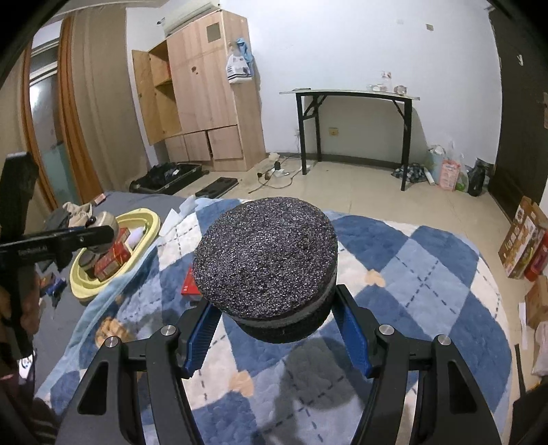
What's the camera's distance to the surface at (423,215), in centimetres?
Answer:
~116.9 centimetres
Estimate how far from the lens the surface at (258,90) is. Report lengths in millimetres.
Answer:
~1814 millimetres
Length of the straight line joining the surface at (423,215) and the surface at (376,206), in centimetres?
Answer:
~35.0 centimetres
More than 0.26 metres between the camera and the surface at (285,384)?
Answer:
no
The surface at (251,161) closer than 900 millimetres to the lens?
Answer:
no
